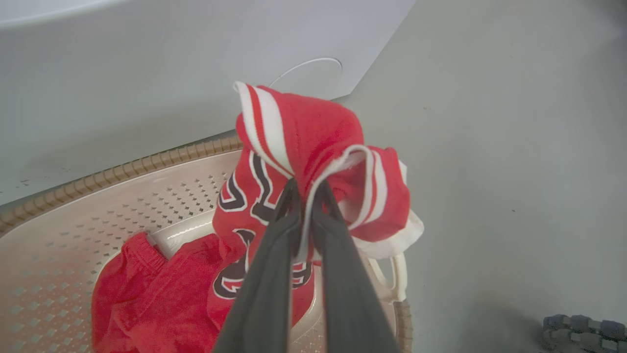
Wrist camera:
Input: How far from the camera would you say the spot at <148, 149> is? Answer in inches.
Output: 11.8
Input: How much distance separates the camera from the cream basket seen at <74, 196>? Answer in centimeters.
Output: 18.0
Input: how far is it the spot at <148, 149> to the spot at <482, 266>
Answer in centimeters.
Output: 52.4
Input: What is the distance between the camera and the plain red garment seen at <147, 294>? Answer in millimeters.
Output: 232
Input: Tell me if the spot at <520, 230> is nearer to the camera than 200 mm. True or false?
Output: false
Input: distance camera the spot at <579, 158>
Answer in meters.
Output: 0.511
